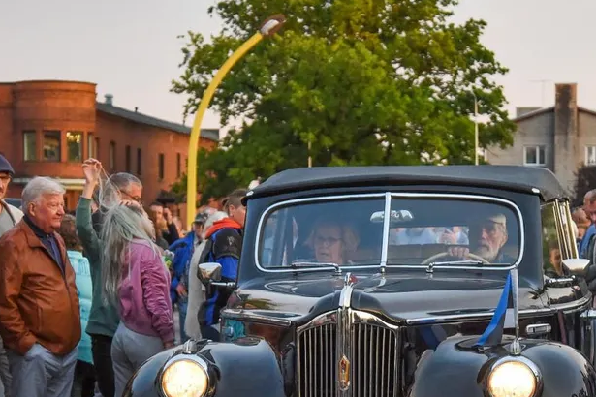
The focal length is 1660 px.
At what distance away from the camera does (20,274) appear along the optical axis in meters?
10.1

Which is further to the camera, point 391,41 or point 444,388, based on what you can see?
point 391,41

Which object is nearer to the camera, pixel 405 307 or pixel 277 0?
pixel 405 307

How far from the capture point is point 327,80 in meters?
53.2

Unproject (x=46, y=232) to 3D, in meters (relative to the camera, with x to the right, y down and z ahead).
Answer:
(-1.54, 0.21, 10.25)

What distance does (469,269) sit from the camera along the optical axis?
8925 mm

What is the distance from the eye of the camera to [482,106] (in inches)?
2275

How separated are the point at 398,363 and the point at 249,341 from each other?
34.6 inches

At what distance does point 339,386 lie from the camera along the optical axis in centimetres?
739

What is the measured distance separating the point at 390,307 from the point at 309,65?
45.4m

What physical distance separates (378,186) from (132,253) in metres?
2.45

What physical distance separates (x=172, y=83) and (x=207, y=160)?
121 inches

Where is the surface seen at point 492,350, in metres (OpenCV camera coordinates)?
(0.90, 0.70, 7.60)

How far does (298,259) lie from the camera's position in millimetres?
9232

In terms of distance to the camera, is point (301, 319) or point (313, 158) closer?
point (301, 319)

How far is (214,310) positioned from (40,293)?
111cm

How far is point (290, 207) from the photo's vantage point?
944 centimetres

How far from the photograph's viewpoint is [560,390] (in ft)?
24.0

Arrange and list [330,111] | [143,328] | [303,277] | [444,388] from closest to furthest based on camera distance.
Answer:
[444,388] < [303,277] < [143,328] < [330,111]

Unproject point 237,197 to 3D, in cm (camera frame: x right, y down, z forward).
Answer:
(-52, -1, 1448)

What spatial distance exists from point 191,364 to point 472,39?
169ft

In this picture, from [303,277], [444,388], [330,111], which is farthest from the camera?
[330,111]

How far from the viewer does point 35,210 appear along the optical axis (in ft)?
33.5
